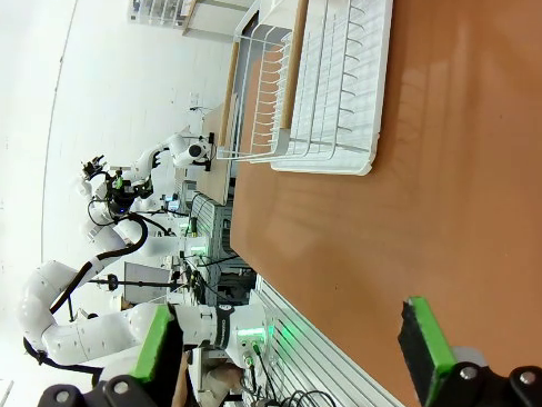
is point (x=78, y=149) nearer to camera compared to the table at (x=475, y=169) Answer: No.
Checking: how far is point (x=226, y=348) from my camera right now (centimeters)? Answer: 109 cm.
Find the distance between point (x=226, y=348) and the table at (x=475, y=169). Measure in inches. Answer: 36 in.
